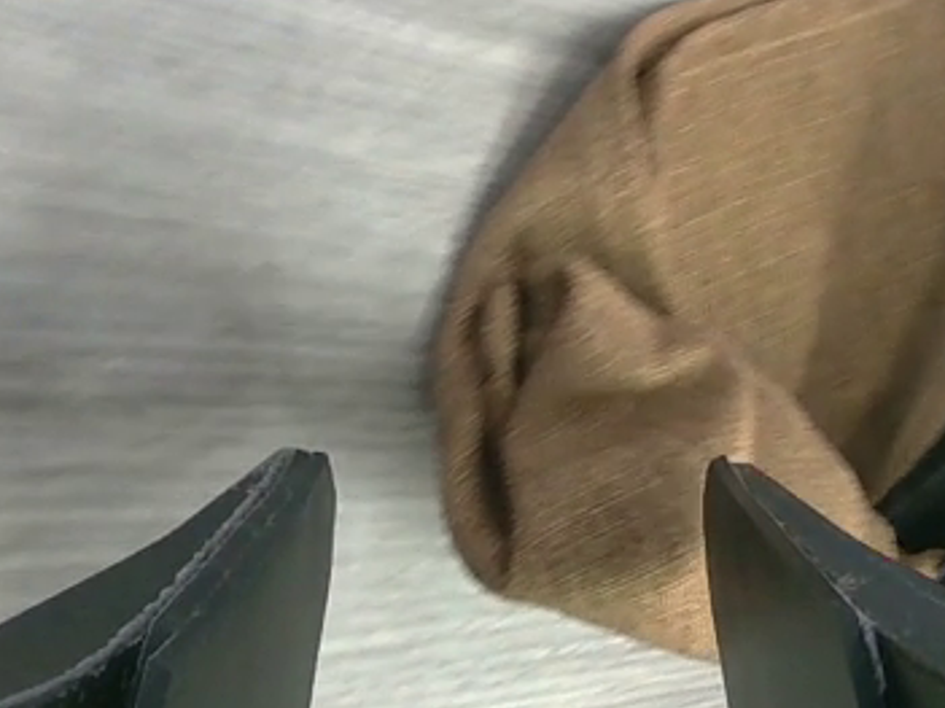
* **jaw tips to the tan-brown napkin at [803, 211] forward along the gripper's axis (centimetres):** 8.0
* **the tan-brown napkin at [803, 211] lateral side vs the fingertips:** right
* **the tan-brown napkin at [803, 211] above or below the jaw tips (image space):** above
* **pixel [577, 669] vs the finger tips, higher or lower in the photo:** lower
